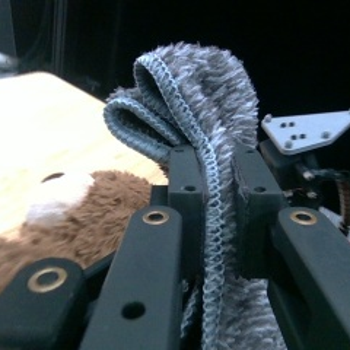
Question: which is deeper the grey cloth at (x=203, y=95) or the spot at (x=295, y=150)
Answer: the spot at (x=295, y=150)

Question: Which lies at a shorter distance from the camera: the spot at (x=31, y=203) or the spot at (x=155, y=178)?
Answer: the spot at (x=31, y=203)

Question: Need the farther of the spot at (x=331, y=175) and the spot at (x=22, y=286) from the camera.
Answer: the spot at (x=331, y=175)

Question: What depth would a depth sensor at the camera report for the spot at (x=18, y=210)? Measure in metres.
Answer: 0.343 meters

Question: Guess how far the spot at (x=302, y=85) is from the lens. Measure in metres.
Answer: 0.997 meters

